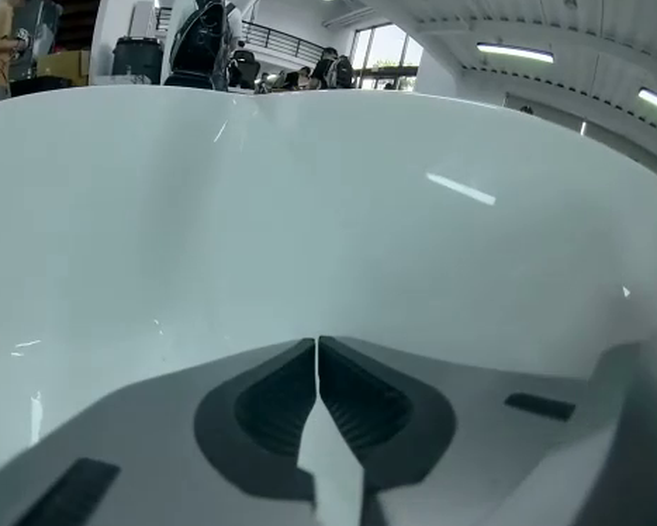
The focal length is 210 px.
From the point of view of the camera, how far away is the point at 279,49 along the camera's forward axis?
540.3cm

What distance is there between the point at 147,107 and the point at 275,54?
9.126 meters

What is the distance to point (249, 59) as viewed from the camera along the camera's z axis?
1967mm

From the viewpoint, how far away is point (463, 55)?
2.720 meters

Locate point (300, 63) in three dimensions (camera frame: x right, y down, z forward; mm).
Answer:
(-1005, -7649, 6077)

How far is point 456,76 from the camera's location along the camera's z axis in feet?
11.171

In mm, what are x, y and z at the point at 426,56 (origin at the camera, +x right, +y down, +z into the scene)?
(2624, -5097, 3666)

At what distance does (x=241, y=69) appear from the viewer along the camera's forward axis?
6.607 feet

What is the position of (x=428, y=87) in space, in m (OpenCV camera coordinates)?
(2.541, -4.188, 3.928)

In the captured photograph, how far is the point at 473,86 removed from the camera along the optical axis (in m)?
3.293

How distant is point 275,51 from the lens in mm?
5365

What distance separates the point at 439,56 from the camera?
9.258 ft

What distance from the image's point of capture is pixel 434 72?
12.245 feet
